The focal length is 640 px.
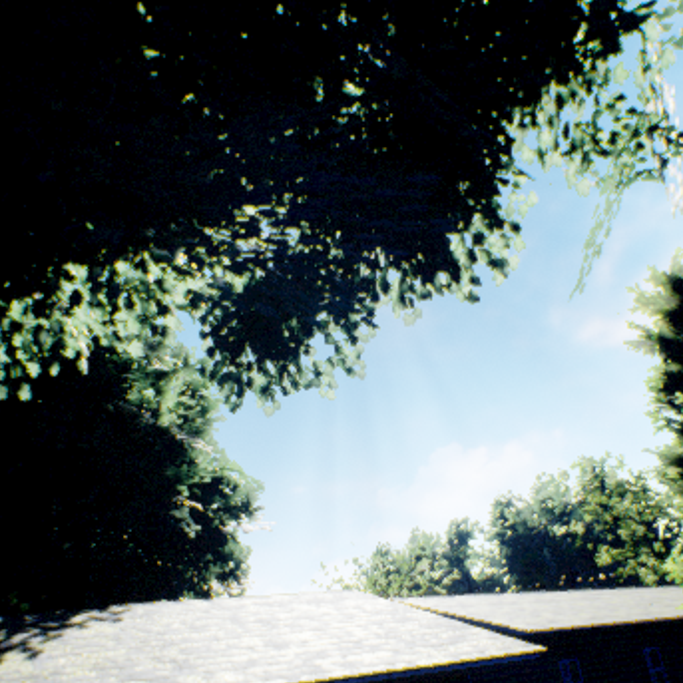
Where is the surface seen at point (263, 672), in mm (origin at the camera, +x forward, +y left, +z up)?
(7873, 1041, -4392)

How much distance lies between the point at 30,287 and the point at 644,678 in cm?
2344

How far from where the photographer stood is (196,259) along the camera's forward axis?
5.70 m

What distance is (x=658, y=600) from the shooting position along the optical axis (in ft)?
87.2

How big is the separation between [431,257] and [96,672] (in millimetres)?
7471

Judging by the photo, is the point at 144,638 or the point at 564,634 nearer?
the point at 144,638

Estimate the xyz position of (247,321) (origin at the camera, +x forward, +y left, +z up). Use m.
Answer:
(9.73, 1.39, 0.21)

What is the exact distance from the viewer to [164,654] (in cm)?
886

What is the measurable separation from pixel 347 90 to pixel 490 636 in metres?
9.13

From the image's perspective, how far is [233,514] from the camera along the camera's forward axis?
3002 centimetres

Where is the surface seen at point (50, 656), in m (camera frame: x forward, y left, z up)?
(8.80, 4.24, -4.60)

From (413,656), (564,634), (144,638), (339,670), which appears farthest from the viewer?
(564,634)

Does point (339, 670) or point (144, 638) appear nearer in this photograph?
point (339, 670)

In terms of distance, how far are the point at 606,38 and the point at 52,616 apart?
12.7m

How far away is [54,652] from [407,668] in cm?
527

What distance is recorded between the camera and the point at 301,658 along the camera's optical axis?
337 inches

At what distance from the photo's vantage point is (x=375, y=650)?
29.5 feet

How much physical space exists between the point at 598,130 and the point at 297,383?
6.59m

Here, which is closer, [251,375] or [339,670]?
[339,670]

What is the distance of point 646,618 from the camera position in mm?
20956

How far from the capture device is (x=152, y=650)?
29.9 ft

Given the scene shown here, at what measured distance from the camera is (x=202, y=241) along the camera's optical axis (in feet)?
20.2

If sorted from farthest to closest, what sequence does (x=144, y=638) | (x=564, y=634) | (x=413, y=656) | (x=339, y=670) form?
(x=564, y=634) > (x=144, y=638) > (x=413, y=656) > (x=339, y=670)
